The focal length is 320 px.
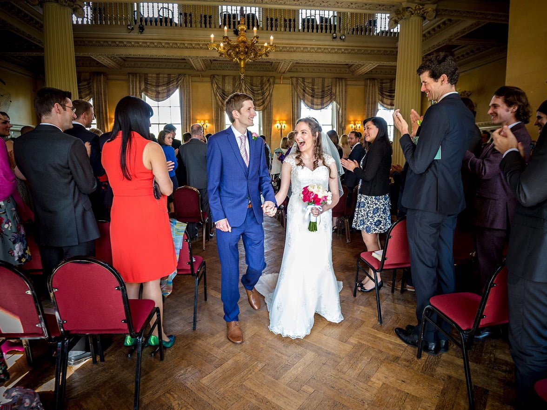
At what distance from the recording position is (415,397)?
195 centimetres

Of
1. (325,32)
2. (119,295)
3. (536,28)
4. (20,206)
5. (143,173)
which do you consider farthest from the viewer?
(325,32)

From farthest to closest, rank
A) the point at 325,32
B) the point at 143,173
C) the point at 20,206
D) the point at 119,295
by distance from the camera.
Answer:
the point at 325,32 → the point at 20,206 → the point at 143,173 → the point at 119,295

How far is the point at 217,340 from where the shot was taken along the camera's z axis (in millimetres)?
2583

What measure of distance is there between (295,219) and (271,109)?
11586 millimetres

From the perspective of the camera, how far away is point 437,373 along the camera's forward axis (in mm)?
2159

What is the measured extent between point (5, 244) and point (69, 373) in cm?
108

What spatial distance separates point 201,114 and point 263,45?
14.7ft

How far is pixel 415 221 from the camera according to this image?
231cm

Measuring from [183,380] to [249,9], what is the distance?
42.1ft

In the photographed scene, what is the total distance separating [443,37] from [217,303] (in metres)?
10.7

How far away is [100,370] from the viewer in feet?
7.37

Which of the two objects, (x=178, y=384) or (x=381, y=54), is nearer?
(x=178, y=384)

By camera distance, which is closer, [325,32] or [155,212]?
[155,212]

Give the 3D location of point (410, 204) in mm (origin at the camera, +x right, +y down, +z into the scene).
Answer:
(986, -2, 2301)

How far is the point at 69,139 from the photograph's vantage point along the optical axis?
217 cm

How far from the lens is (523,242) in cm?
151

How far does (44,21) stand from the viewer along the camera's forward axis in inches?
260

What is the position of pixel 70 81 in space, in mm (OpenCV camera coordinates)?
(-4263, -2595, 6832)

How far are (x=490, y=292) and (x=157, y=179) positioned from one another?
2.09m

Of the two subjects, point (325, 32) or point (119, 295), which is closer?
point (119, 295)

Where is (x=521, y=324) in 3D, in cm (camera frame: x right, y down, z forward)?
(124, 59, 158)

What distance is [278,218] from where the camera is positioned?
6.91 metres
